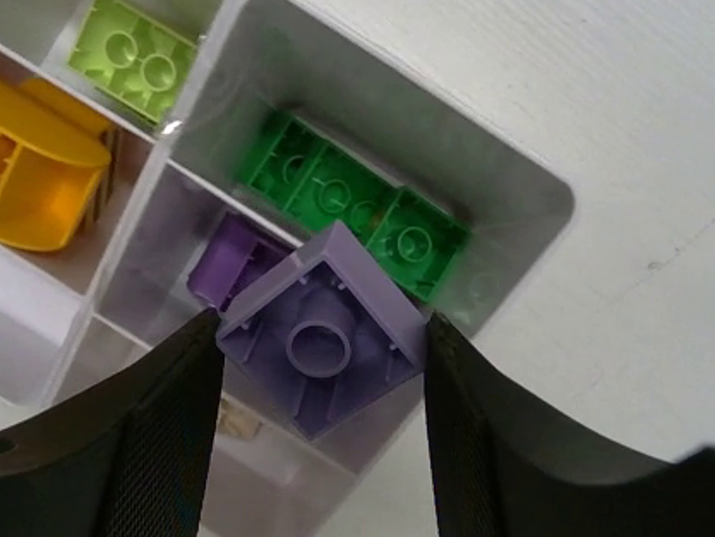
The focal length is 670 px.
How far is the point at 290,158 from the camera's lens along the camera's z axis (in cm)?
25.4

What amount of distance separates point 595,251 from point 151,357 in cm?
23.1

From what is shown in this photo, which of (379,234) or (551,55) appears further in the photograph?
(551,55)

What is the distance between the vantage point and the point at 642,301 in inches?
11.74

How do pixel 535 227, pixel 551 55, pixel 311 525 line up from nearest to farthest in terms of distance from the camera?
pixel 535 227 → pixel 311 525 → pixel 551 55

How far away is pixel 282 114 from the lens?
253 millimetres

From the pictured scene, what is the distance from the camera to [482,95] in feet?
0.955

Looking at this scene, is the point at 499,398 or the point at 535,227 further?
the point at 535,227

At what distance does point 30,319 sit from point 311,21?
0.636 ft

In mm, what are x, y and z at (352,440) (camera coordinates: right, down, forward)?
(-2, 53, 209)

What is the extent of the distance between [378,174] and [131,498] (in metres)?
0.196

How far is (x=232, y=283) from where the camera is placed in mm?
241

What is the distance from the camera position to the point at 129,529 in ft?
0.276

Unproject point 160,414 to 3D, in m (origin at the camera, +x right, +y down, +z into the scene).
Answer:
(-0.028, 0.021, 0.097)

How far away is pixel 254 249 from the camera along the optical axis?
0.786 ft

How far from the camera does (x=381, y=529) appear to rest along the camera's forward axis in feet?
0.968

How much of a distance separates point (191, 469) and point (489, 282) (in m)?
0.105
